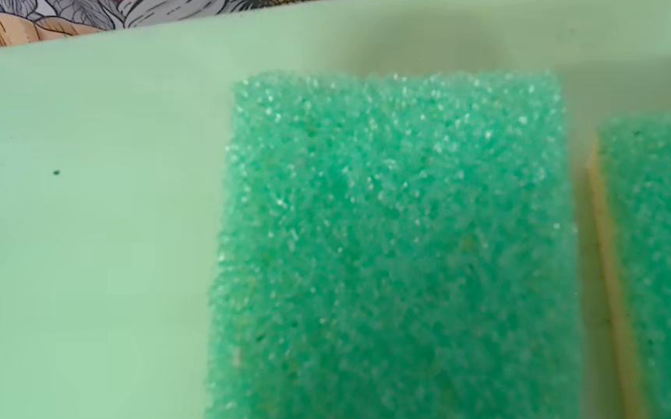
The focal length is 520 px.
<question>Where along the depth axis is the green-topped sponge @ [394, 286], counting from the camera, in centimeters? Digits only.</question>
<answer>8.8</answer>
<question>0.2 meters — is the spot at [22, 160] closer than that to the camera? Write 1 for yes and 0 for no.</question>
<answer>1</answer>
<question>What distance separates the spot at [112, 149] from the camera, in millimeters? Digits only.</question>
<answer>164</answer>
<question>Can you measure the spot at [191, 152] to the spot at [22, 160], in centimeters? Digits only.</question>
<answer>5.5</answer>
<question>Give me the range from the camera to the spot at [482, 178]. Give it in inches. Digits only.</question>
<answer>3.6</answer>
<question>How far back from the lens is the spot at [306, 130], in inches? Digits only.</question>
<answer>3.9</answer>
